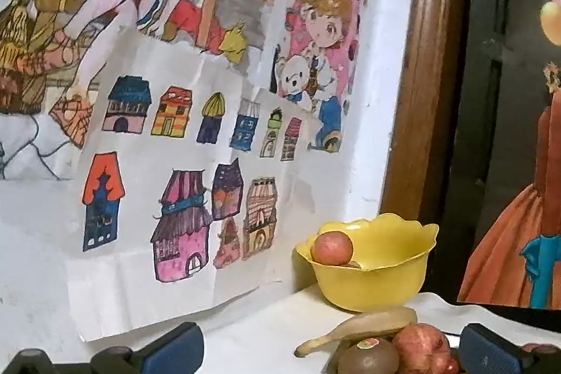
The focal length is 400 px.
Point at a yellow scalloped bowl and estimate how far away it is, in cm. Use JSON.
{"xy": [392, 247], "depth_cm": 70.8}
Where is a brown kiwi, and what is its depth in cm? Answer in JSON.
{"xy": [368, 362], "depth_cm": 37.8}
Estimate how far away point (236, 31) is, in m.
0.390
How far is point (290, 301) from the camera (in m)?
0.599
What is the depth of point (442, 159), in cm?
90.0
